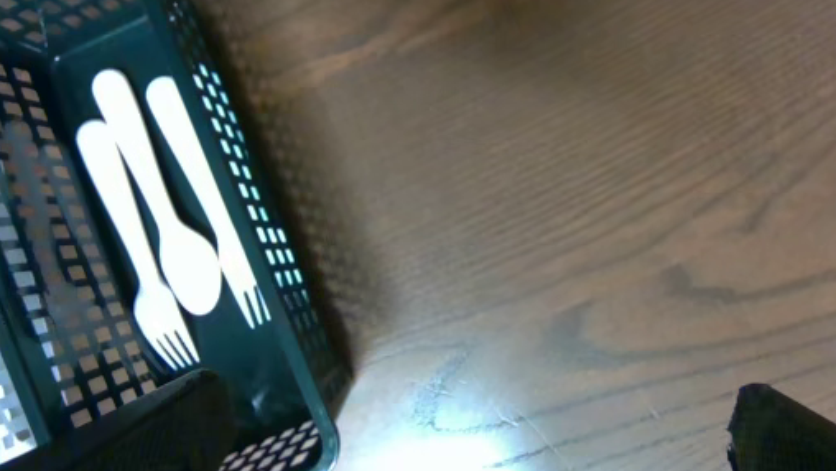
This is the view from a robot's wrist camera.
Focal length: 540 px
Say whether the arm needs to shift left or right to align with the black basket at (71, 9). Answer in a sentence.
Relative to the gripper, the black basket at (71, 9) is on the left.
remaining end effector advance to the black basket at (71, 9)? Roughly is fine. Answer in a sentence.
The axial distance from the jaws to the black basket at (71, 9) is 25 cm.
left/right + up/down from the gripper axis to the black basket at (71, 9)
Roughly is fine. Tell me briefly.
Move 23 cm left and 6 cm up.
